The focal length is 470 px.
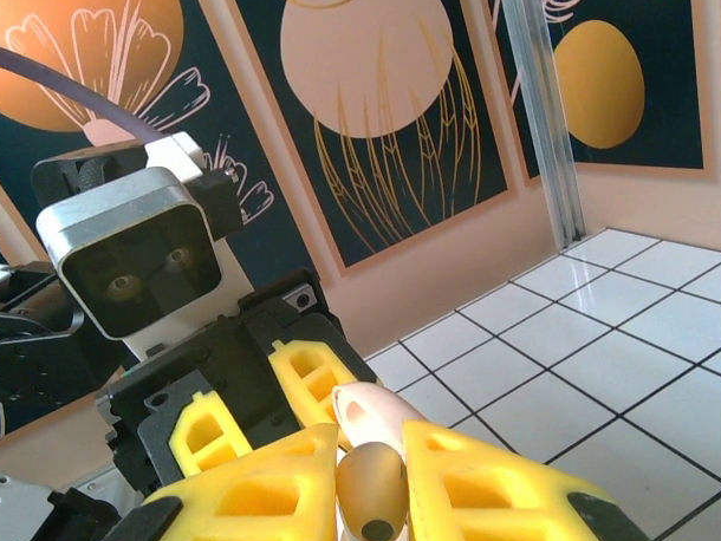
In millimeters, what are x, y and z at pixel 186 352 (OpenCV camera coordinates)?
(-64, 30, 171)

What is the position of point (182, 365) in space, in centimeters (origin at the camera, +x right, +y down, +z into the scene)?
(-6.5, 3.5, 17.1)

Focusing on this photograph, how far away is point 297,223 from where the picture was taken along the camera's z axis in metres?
0.69

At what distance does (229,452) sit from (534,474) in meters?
0.10

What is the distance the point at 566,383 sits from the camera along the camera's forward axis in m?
0.50

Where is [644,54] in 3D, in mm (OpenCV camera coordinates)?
(355, -270, 581)

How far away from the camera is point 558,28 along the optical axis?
68.0 cm

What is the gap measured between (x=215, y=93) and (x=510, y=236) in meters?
0.52

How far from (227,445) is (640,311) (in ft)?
1.84

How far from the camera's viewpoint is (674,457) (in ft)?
1.25

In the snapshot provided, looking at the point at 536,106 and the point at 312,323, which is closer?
the point at 312,323

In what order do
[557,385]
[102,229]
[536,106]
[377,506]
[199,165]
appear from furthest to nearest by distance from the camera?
[536,106]
[557,385]
[199,165]
[102,229]
[377,506]

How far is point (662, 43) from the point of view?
1.820ft

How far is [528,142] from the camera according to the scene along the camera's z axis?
77.7cm

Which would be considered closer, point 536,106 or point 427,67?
point 427,67

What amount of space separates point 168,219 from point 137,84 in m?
0.54

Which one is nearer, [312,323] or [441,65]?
[312,323]

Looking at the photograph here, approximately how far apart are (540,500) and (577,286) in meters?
0.65

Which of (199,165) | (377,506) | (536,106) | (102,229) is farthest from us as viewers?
(536,106)

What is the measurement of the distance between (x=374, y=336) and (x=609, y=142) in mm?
462

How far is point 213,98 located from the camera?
60.6 centimetres

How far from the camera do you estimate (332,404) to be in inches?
5.86

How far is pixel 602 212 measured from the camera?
0.77 m
